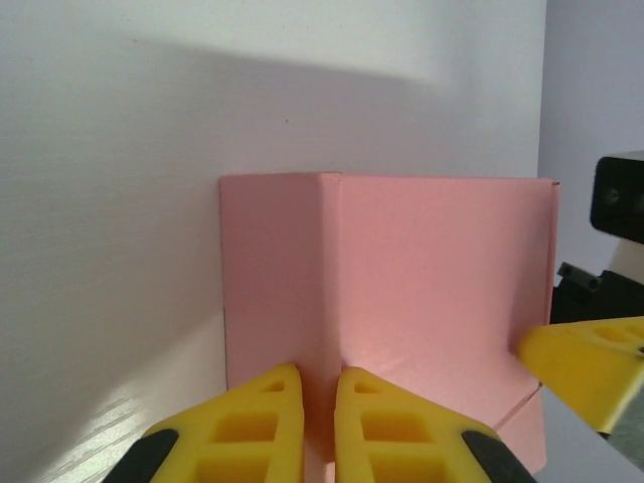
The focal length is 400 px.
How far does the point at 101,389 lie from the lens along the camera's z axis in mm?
93

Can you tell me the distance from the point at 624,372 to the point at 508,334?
4.2 cm

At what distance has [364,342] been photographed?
0.116 metres

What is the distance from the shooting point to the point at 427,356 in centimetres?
14.1

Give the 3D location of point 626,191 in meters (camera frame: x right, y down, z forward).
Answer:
(0.155, -0.025, 0.196)

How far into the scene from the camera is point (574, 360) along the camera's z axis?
15.2 cm

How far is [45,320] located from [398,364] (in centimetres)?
10.0

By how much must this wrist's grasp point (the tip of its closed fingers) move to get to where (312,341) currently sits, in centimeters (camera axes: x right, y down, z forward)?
(-0.4, -0.9, 1.0)

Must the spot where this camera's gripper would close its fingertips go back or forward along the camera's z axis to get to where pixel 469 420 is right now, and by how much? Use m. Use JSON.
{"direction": "back", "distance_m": 0.026}

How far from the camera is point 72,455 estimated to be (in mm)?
88

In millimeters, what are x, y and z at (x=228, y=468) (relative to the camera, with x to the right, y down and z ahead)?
(-13, 34, 59)

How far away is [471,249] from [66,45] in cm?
14.9

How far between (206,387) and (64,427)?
40mm

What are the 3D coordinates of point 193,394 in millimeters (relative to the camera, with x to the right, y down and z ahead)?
(-37, 45, 116)

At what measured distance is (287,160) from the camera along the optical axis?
0.147 m

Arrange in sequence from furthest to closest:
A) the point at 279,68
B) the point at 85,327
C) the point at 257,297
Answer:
1. the point at 279,68
2. the point at 257,297
3. the point at 85,327

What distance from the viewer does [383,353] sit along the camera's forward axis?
0.406ft

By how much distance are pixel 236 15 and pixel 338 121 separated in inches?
2.60

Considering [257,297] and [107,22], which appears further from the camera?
[257,297]

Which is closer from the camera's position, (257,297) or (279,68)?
(257,297)

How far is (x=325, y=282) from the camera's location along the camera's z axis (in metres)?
0.103

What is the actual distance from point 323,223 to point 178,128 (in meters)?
0.048

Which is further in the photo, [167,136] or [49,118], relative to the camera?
[167,136]

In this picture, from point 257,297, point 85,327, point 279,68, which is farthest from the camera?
point 279,68

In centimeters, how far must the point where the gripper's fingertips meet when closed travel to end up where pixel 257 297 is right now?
3.3

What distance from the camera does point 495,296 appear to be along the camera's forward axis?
0.573 feet

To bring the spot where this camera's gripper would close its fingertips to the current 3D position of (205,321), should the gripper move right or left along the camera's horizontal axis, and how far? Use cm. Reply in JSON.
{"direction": "left", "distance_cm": 3.6}
